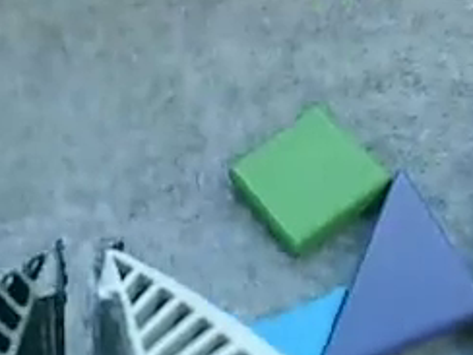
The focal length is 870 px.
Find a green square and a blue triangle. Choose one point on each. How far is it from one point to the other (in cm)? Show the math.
Green square: at (309, 175), depth ≈ 25.3 cm
Blue triangle: at (404, 274), depth ≈ 23.1 cm
Gap across the image ≈ 3.2 cm
Depth gap = 25.3 − 23.1 = 2.2 cm
Total distance = √(gap across the image² + depth gap²) = √(3.2² + 2.2²) = 3.9 cm
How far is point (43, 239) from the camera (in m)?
0.277
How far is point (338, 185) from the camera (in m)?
0.249
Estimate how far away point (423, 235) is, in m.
0.236
